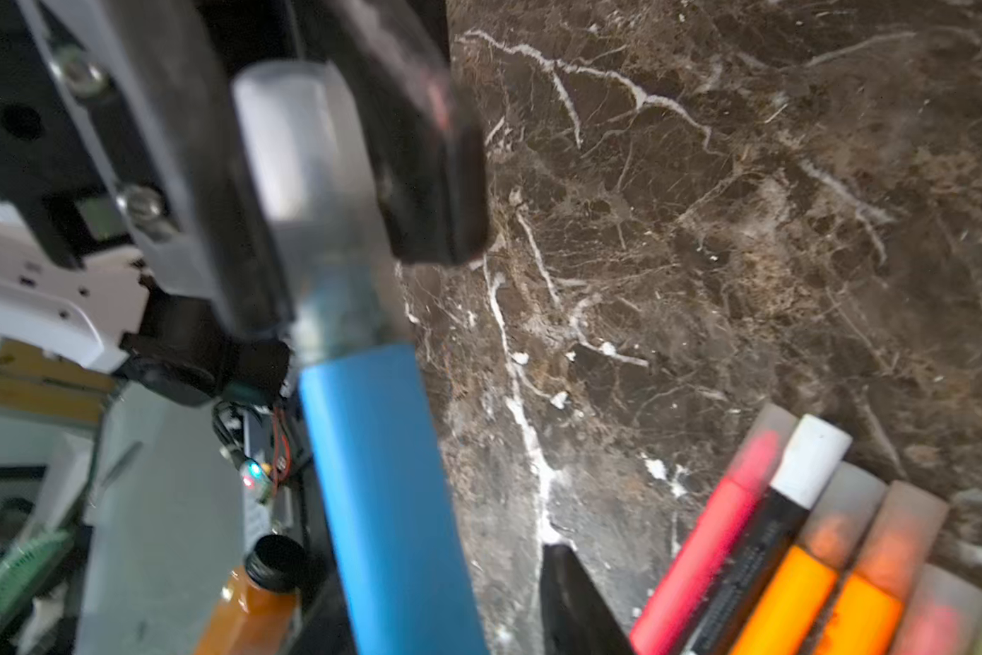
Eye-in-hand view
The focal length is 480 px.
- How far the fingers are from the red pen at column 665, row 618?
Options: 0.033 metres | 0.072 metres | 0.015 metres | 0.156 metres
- 0.156 metres
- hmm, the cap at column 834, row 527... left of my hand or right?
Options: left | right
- right
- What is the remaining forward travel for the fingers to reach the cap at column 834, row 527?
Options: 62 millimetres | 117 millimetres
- 62 millimetres
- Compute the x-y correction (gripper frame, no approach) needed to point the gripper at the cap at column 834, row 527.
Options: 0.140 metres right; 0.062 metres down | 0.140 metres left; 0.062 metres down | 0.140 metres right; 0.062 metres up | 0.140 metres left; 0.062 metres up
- 0.140 metres right; 0.062 metres down
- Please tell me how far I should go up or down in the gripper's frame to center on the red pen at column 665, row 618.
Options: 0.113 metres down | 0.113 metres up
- 0.113 metres down
